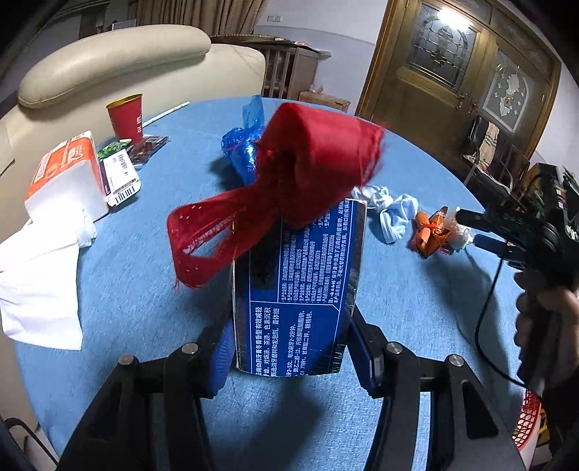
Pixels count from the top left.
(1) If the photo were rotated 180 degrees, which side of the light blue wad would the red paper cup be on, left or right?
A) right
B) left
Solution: A
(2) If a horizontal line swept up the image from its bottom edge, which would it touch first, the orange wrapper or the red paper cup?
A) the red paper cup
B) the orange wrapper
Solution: B
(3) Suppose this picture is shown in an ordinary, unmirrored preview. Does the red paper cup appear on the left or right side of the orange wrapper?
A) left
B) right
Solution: A
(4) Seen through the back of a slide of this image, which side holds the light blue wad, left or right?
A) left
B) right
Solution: A
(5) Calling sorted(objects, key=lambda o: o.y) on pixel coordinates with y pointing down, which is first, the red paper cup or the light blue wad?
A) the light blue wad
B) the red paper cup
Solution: B
